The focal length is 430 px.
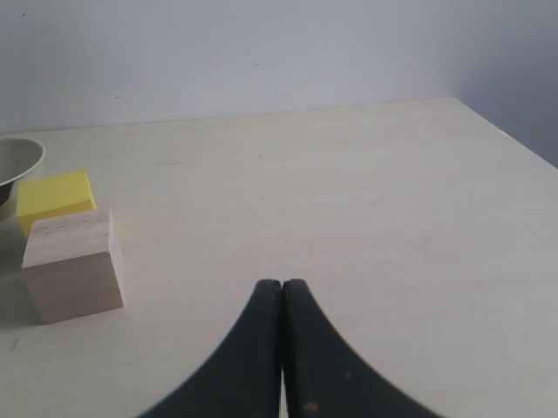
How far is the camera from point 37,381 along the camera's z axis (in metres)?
0.298

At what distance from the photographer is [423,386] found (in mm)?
288

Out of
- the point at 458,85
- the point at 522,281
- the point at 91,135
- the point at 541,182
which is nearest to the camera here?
the point at 522,281

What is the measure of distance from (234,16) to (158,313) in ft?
1.378

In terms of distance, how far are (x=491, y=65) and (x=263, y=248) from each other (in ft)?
1.702

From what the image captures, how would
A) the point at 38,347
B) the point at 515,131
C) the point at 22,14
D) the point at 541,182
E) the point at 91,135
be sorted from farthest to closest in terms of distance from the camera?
the point at 515,131 > the point at 91,135 > the point at 22,14 > the point at 541,182 > the point at 38,347

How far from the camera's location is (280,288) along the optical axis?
109mm

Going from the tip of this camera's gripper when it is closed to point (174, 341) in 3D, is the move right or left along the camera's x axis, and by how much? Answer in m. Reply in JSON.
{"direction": "left", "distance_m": 0.078}

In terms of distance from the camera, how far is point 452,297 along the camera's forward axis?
1.155ft

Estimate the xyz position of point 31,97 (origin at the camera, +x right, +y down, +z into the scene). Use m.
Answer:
(-0.350, -0.134, 0.618)

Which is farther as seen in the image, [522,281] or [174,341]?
[522,281]

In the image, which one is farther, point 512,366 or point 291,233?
point 291,233

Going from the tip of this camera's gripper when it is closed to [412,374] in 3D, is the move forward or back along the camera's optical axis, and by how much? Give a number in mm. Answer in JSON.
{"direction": "forward", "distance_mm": 175}

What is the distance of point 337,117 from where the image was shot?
2.176 ft

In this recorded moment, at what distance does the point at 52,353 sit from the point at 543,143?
0.838m

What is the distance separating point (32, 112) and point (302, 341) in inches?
26.38

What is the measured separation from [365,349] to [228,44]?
461mm

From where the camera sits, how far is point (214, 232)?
43.4 cm

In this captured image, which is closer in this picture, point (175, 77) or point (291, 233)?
point (291, 233)

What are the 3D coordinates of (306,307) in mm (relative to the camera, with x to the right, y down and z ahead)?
(7, 27, 98)

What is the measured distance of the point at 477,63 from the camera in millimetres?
685

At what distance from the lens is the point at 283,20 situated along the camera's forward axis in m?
0.605

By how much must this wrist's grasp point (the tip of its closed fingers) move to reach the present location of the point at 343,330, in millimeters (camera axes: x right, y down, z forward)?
(49, 72, 207)

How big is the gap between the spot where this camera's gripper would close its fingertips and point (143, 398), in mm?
215

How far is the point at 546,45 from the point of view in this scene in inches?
26.94

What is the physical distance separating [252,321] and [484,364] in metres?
0.272

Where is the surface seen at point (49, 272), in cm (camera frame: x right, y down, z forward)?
(-16.6, 5.9, 31.6)
